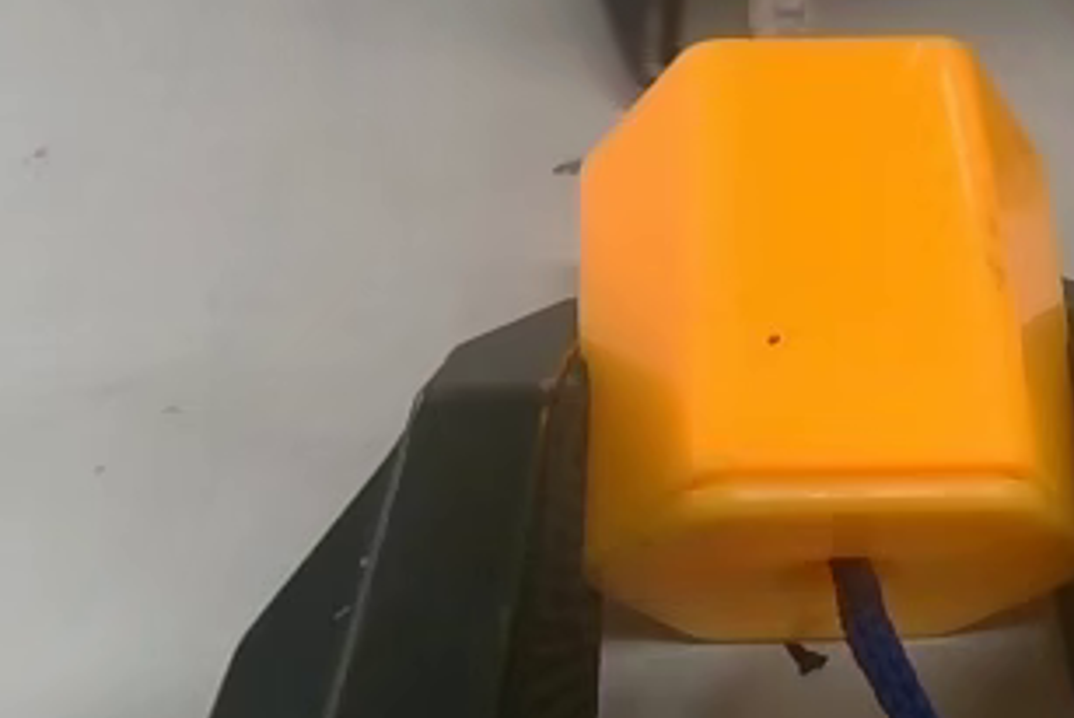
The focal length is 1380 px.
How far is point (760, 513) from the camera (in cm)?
7.4
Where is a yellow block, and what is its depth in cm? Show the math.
Position in the image: (820, 316)
Edges: (825, 39), (841, 553)
Size in the image = sqrt((841 - 825)^2 + (553 - 39)^2) = 514 px
True size: about 3.2 cm
Depth = focal length * true size / size in the image = 1380 * 3.2 / 514 = 8.6 cm
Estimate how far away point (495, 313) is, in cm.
10.7
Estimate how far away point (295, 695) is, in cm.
6.4
